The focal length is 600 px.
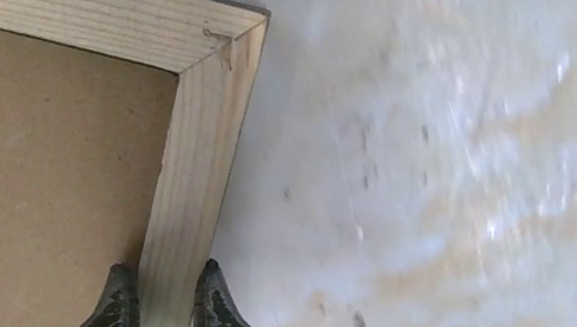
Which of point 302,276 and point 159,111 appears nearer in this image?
point 159,111

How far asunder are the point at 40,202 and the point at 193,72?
0.052 meters

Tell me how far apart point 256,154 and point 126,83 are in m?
0.036

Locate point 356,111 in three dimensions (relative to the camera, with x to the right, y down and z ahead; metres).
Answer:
(0.015, -0.012, 0.148)

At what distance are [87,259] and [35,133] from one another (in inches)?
1.39

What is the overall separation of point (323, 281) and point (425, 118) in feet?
0.160

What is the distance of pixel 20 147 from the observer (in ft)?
0.457

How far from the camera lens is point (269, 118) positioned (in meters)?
0.147

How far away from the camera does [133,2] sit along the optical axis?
12.6 centimetres

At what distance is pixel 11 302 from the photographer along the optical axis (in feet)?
0.495

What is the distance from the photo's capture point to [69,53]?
0.439ft

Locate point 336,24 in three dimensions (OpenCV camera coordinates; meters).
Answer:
(0.010, -0.032, 0.142)

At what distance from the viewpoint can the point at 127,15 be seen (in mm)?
126

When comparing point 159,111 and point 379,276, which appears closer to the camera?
point 159,111

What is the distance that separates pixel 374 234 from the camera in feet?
0.514

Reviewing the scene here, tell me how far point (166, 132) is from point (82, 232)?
3.5 centimetres

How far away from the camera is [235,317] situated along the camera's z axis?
0.347 feet

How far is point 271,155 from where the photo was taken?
0.492 feet

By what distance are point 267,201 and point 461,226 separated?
0.048m

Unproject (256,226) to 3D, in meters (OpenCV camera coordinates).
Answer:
(-0.009, 0.016, 0.155)

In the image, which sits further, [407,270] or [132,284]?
[407,270]
